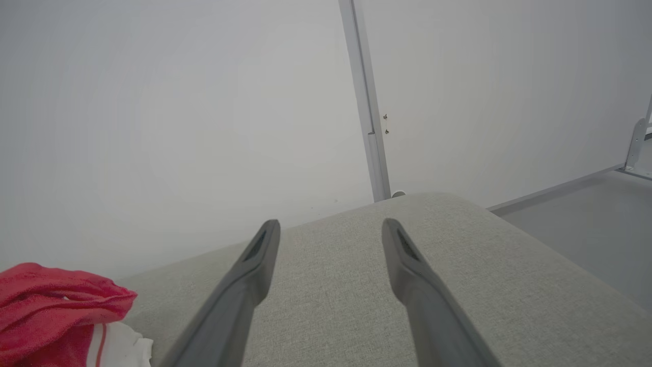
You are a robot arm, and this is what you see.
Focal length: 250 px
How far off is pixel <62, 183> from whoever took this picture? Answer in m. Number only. 0.511
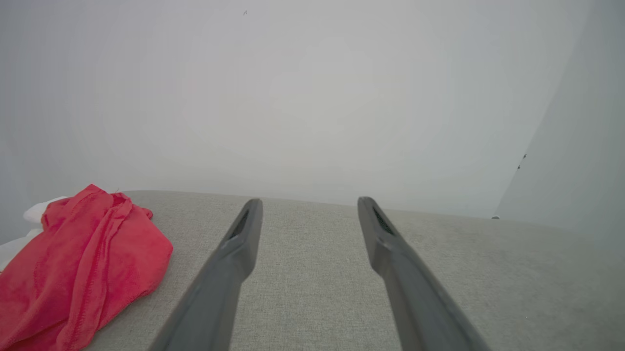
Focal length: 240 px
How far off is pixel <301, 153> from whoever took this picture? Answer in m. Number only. 0.585
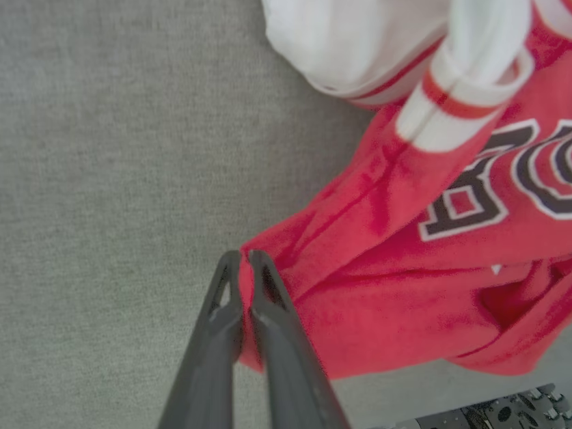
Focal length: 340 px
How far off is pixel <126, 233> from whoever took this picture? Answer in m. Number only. 0.131
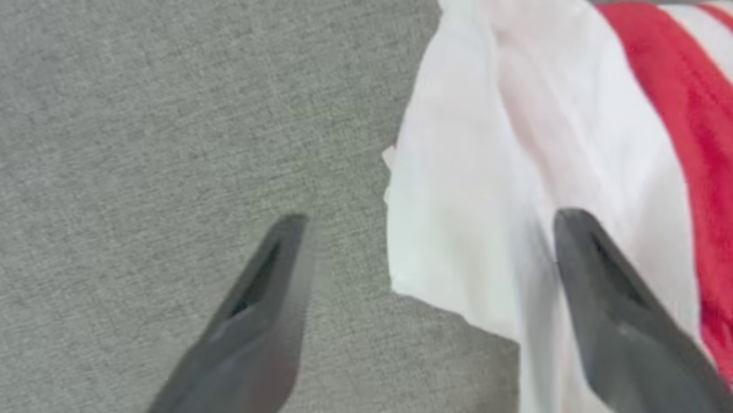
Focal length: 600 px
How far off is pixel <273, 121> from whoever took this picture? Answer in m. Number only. 0.175
